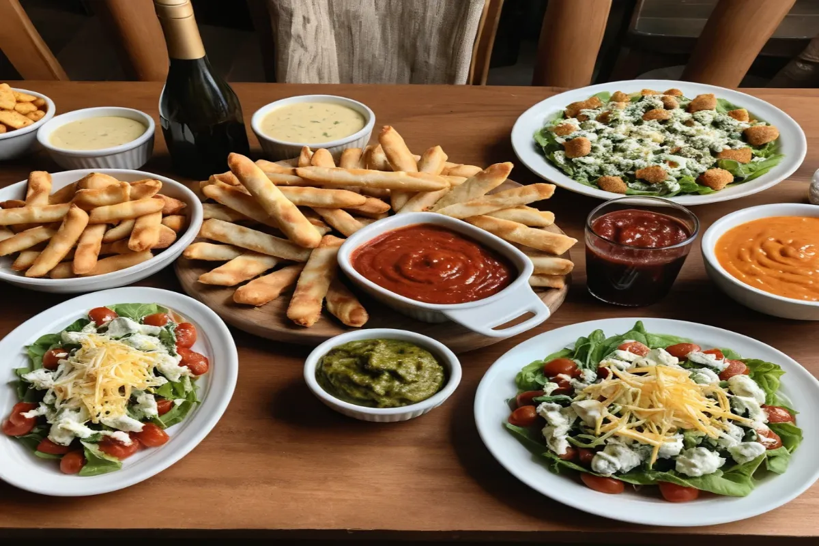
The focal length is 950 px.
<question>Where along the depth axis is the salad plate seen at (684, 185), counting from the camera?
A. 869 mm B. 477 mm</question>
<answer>A. 869 mm</answer>
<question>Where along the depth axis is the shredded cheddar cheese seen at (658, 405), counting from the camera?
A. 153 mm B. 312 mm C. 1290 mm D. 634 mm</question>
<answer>D. 634 mm</answer>
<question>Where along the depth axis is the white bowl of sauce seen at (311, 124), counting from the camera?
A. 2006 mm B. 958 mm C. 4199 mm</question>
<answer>B. 958 mm</answer>
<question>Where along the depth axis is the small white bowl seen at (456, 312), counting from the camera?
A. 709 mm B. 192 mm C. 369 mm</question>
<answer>A. 709 mm</answer>
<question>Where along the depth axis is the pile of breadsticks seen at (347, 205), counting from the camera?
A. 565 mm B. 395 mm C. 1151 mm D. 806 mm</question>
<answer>D. 806 mm</answer>
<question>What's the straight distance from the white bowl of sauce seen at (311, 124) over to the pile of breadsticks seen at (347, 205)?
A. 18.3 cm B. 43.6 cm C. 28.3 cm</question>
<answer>A. 18.3 cm</answer>
